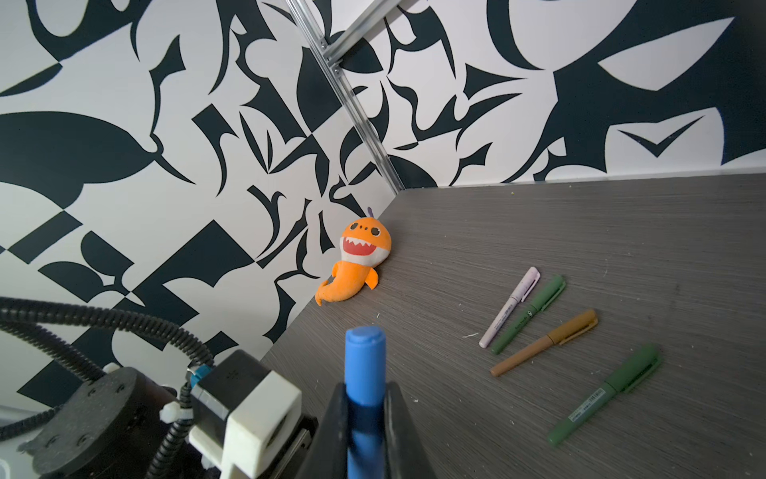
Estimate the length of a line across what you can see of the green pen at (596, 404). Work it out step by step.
Physical size ~ 13.6 cm
Edge pixels: (552, 445), (657, 349)
Size in the image = sqrt((657 - 552)**2 + (445 - 349)**2) = 142 px
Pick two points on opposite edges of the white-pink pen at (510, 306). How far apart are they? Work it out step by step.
Physical size ~ 13.6 cm
Edge pixels: (481, 347), (537, 270)
Size in the image = sqrt((537 - 481)**2 + (347 - 270)**2) = 95 px
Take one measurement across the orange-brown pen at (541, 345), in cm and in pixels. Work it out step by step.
Physical size ~ 13.6 cm
Edge pixels: (492, 374), (596, 315)
Size in the image = sqrt((596 - 492)**2 + (374 - 315)**2) = 120 px
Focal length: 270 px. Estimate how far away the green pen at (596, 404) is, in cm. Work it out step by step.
Distance from the camera = focal length * physical size / size in the image = 270 * 13.6 / 142 = 25.9 cm
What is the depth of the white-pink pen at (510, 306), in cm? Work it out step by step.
Distance from the camera = focal length * physical size / size in the image = 270 * 13.6 / 95 = 38.7 cm
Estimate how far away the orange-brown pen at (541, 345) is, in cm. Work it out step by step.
Distance from the camera = focal length * physical size / size in the image = 270 * 13.6 / 120 = 30.6 cm
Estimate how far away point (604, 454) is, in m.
0.244
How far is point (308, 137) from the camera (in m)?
0.735
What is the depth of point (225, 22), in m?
0.598
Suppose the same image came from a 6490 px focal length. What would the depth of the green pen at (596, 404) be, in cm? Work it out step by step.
Distance from the camera = focal length * physical size / size in the image = 6490 * 13.6 / 142 = 621.6 cm
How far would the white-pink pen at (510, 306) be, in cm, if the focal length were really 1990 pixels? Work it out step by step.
Distance from the camera = focal length * physical size / size in the image = 1990 * 13.6 / 95 = 284.9 cm
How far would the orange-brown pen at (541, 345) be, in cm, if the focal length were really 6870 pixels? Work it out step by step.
Distance from the camera = focal length * physical size / size in the image = 6870 * 13.6 / 120 = 778.6 cm
